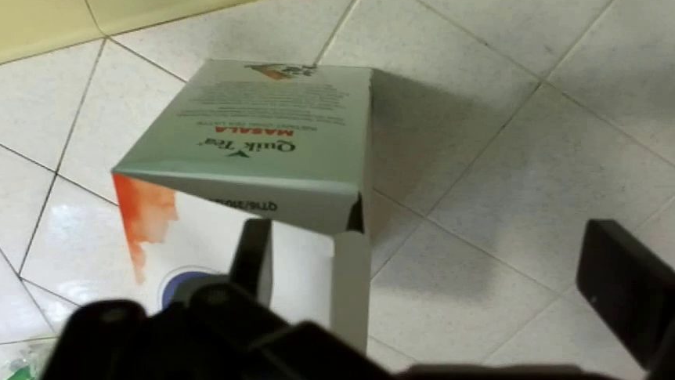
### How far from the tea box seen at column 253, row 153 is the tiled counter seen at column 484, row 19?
Approximately 155 millimeters.

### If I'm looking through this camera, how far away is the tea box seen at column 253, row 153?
The camera is 213 millimeters from the tea box seen at column 253, row 153.

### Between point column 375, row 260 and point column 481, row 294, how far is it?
Around 76 millimeters, point to point.

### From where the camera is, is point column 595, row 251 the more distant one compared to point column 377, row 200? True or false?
False.

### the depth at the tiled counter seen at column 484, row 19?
It's roughly 297 millimeters from the lens.

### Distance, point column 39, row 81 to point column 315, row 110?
Around 188 millimeters.

